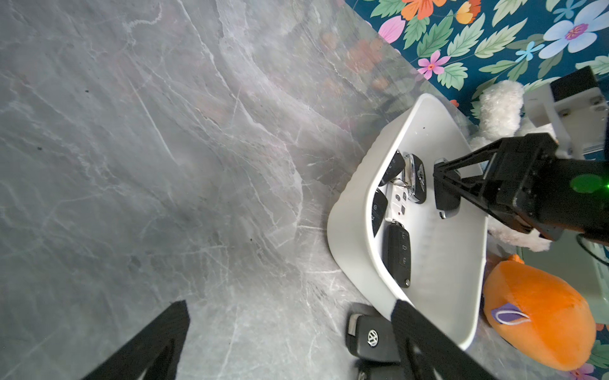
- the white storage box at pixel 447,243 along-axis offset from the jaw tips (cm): 13.8
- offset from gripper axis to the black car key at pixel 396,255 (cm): 11.1 right, then 7.5 down
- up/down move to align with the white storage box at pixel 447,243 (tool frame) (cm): 7.9 down
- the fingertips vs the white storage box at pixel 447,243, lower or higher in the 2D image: lower
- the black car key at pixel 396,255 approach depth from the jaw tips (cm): 11.4
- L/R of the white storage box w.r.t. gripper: right
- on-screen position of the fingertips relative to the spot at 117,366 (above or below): above
